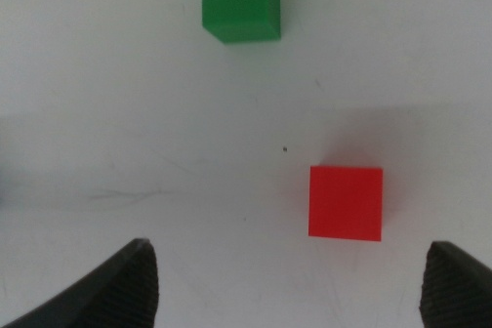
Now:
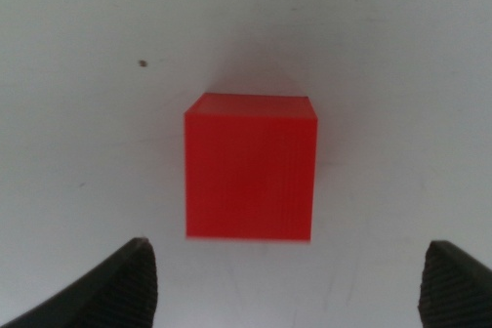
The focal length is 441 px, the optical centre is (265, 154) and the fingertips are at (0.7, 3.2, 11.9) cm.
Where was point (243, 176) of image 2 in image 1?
[341, 201]
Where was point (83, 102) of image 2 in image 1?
[251, 171]
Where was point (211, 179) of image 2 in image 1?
[323, 201]
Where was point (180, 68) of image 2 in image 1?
[305, 152]
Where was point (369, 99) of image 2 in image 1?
[420, 169]
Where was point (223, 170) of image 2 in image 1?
[330, 197]
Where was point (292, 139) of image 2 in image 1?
[369, 180]
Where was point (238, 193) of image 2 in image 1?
[338, 211]
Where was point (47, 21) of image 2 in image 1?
[236, 128]
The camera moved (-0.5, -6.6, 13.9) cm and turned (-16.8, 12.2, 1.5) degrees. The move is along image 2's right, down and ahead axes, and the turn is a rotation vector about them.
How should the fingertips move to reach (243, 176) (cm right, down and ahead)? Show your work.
In image 1: (341, 201)
Lens distortion: small
Without the rotation = (341, 201) rotated by (16.8, -12.2, -1.5) degrees = (246, 70)
Shift in y = 70 - 176 = -106 px
Pixels from centre = 70 - 154 = -84 px
Depth = (focal length * move down - pixels from centre * move ahead) / shift = (441 * (-6.6) - (-84) * 13.9) / (-106) = (-2910.6 - (-1167.6)) / (-106) = -1743 / (-106) = 16.4 cm
Right of the camera = (x - centre x) * depth / focal length = (243 - 265) * 16.4 / 441 = -0.8 cm
Down from the camera = (y - centre y) * depth / focal length = (176 - 154) * 16.4 / 441 = 0.8 cm
From the fingertips = (right, down, depth) - fingertips = (-0.8, 0.8, 16.4) - (0.7, 3.2, 11.9) = (-1.5, -2.4, 4.5) cm
Between the fingers? no
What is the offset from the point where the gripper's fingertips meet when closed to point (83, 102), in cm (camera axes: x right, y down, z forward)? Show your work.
In image 1: (251, 171)
Lens distortion: small
Without the rotation = (251, 171) rotated by (16.8, -12.2, -1.5) degrees = (151, 39)
Shift in x = 151 - 83 = 68 px
Pixels from centre = 151 - 265 = -114 px
Depth = (focal length * move right - pixels from centre * move ahead) / shift = (441 * (-0.5) - (-114) * 13.9) / 68 = (-220.5 - (-1584.6)) / 68 = 1364.1 / 68 = 20.1 cm
Right of the camera = (x - centre x) * depth / focal length = (83 - 265) * 20.1 / 441 = -8.3 cm
Down from the camera = (y - centre y) * depth / focal length = (102 - 154) * 20.1 / 441 = -2.4 cm
From the fingertips = (right, down, depth) - fingertips = (-8.3, -2.4, 20.1) - (0.7, 3.2, 11.9) = (-9.0, -5.6, 8.2) cm
Between the fingers? no
